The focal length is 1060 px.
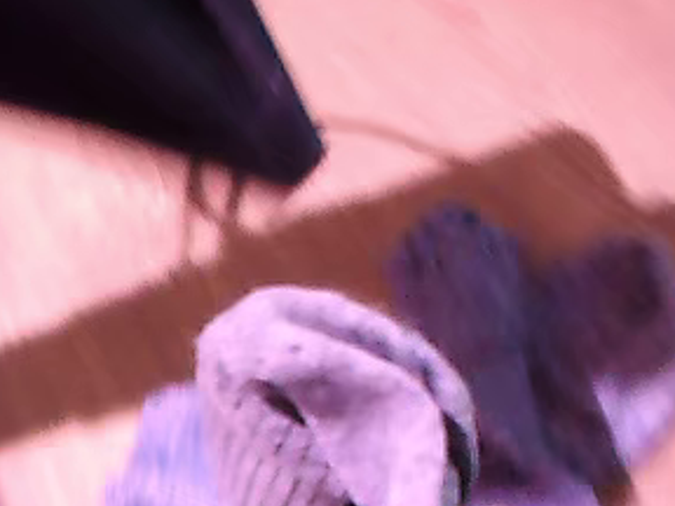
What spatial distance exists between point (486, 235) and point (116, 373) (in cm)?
16.0

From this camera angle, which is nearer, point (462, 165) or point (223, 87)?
point (223, 87)

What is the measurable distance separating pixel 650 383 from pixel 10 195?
0.303 metres

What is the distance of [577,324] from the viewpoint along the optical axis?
0.391 metres

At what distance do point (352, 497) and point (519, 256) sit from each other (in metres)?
0.307

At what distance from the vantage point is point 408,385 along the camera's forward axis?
4.48 inches

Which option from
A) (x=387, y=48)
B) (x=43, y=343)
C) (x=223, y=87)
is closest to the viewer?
(x=223, y=87)

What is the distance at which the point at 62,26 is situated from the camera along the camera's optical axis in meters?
0.191

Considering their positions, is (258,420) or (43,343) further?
(43,343)

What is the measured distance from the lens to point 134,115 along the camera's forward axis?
200mm

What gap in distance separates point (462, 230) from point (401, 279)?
0.030 m

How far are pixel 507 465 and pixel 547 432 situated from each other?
1.00 inches

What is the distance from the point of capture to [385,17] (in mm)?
516

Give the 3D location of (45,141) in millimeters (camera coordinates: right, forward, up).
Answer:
(-139, 518, 53)

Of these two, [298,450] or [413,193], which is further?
[413,193]

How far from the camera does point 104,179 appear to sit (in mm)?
496

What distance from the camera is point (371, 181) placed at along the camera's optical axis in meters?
0.460

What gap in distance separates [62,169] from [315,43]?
0.439ft

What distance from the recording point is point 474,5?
0.508 m

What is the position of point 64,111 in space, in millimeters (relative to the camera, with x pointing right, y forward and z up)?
(-50, 199, 26)

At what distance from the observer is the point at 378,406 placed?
4.51 inches

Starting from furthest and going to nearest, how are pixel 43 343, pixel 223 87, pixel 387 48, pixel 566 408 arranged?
pixel 387 48, pixel 43 343, pixel 566 408, pixel 223 87

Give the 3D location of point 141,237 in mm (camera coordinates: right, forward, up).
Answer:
(-86, 471, 7)
